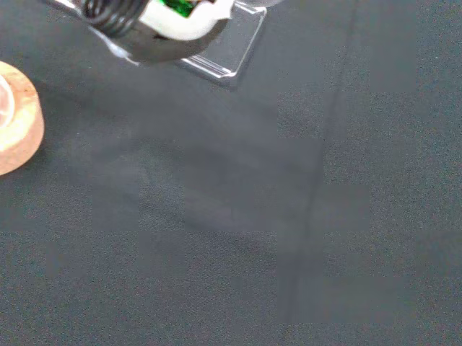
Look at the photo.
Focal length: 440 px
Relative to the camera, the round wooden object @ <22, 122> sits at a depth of 28cm.
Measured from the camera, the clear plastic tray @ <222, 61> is 39cm away.
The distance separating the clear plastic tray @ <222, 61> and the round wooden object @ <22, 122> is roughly 17cm.
